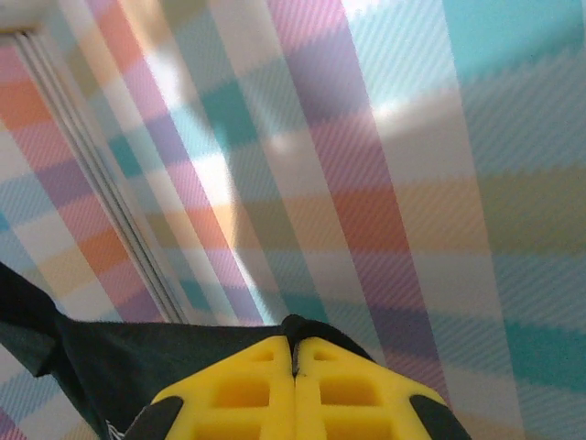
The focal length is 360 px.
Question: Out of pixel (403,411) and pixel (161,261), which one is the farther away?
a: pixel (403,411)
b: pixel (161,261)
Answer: b

